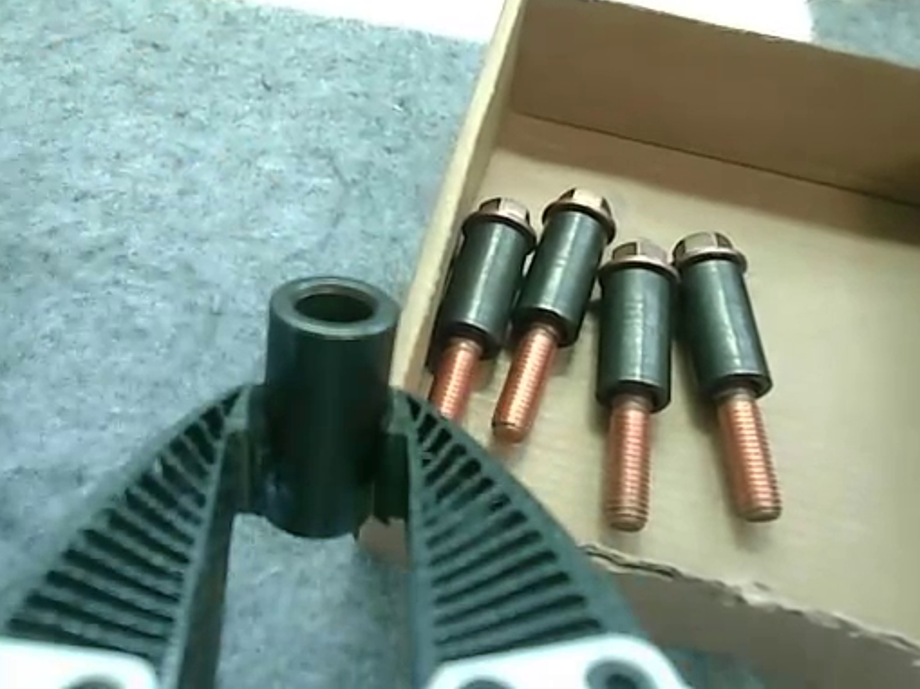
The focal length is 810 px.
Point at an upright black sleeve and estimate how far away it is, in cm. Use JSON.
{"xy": [328, 346], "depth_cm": 11.0}
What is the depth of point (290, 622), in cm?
17.8
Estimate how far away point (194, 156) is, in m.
0.254
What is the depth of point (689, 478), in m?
0.199
